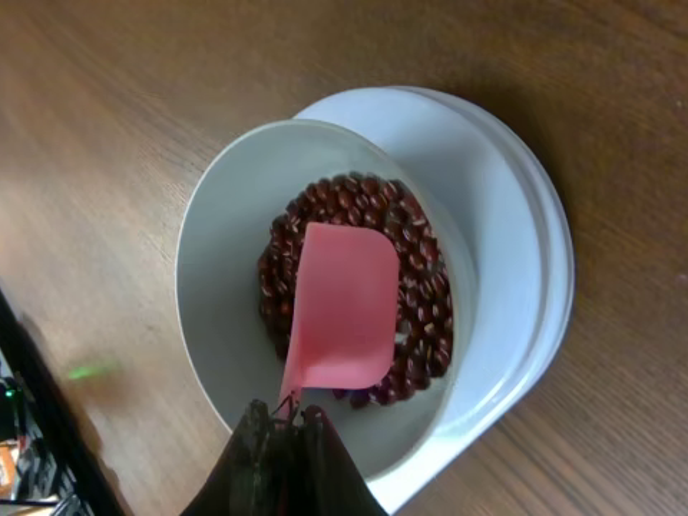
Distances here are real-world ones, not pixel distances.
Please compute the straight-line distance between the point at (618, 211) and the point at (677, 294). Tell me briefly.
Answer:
Around 1.3 inches.
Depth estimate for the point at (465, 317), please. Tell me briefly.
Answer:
About 4.9 inches from the camera.
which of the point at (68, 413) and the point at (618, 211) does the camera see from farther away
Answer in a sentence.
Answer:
I'd go with the point at (68, 413).
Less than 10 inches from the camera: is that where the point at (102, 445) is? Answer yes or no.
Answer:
No
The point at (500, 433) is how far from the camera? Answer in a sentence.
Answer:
I'd estimate 8.1 inches.
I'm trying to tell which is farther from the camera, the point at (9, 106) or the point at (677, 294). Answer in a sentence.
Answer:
The point at (9, 106) is the farther one.
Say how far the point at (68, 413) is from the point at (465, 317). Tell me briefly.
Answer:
18.9 inches or so.
